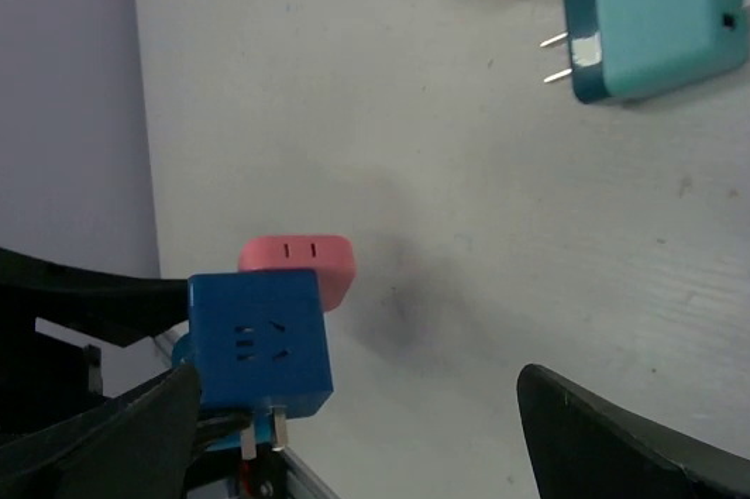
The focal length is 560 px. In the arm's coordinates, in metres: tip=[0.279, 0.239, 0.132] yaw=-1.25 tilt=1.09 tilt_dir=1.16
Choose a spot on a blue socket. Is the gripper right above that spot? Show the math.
Blue socket: at (261, 340)
Spot straight below the gripper: (613, 312)
Offset right in the image ≈ -0.096 m
Offset up in the image ≈ -0.017 m
Image right, in the arm's axes = (cos(yaw), sin(yaw)) = (cos(-1.25), sin(-1.25)) = (0.315, -0.949)
Image up, in the arm's axes = (-sin(yaw), cos(yaw)) = (0.949, 0.315)
Move = offset right × image right + offset up × image up = -0.096 × (0.315, -0.949) + (-0.017) × (0.949, 0.315) = (-0.046, 0.086) m
Goal = tip + move = (0.279, 0.239) + (-0.046, 0.086) = (0.233, 0.325) m
Distance to move = √((-0.046)² + 0.086²) = 0.098 m
Lined up (within 0.02 m)? 0.098 ≥ 0.02, so no
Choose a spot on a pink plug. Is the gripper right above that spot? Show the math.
Pink plug: at (299, 264)
Spot straight below the gripper: (613, 312)
Offset right in the image ≈ -0.108 m
Offset up in the image ≈ 0.013 m
Image right, in the arm's axes = (cos(yaw), sin(yaw)) = (cos(-1.25), sin(-1.25)) = (0.315, -0.949)
Image up, in the arm's axes = (-sin(yaw), cos(yaw)) = (0.949, 0.315)
Move = offset right × image right + offset up × image up = -0.108 × (0.315, -0.949) + 0.013 × (0.949, 0.315) = (-0.022, 0.107) m
Goal = tip + move = (0.279, 0.239) + (-0.022, 0.107) = (0.257, 0.346) m
Distance to move = √((-0.022)² + 0.107²) = 0.109 m
Lined up (within 0.02 m)? 0.109 ≥ 0.02, so no
